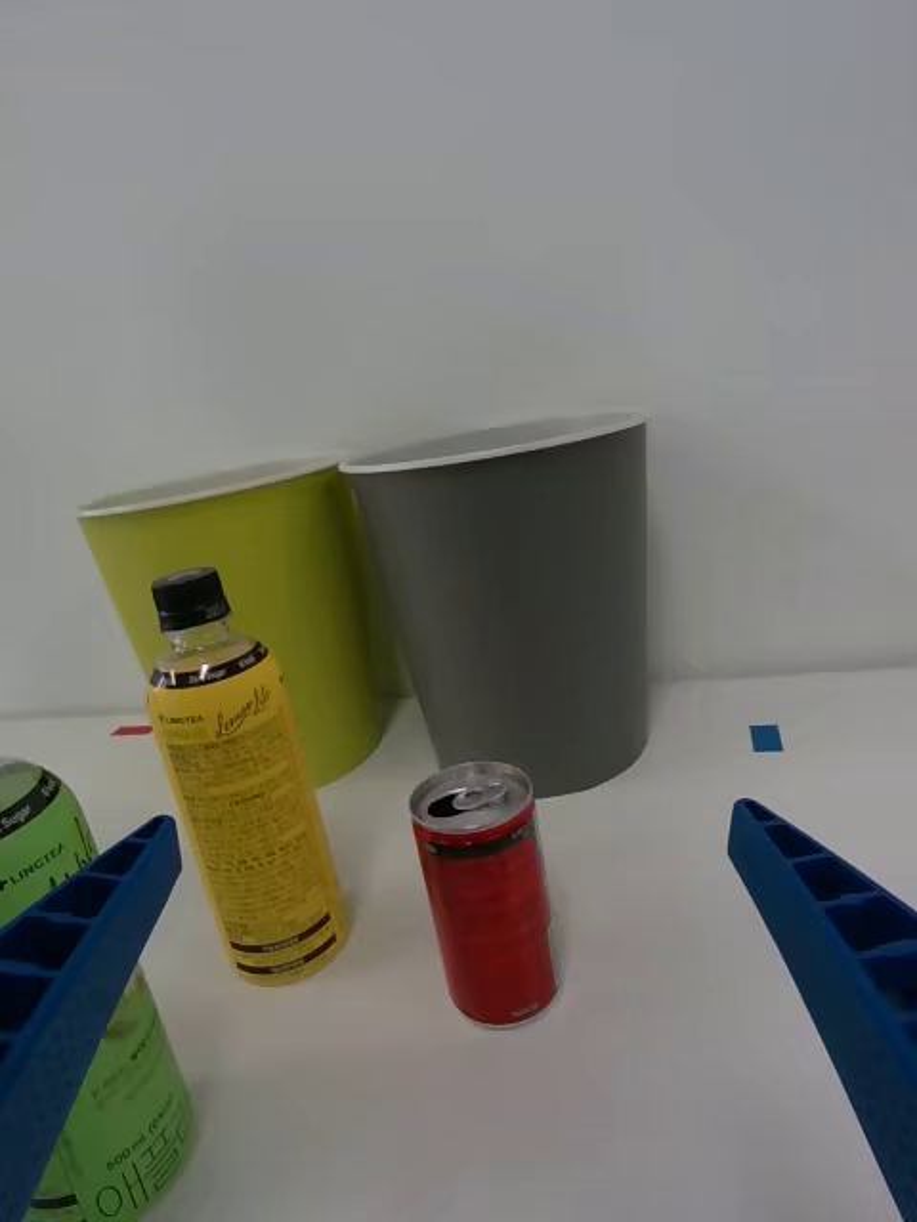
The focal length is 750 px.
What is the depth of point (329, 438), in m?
0.627
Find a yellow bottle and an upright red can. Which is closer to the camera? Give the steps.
Yellow bottle: at (245, 802), depth ≈ 33.8 cm
Upright red can: at (486, 894), depth ≈ 29.9 cm
Comparison: 29.9 < 33.8
Closer to the camera: upright red can
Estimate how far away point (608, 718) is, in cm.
48.2
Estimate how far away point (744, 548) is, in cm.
58.1
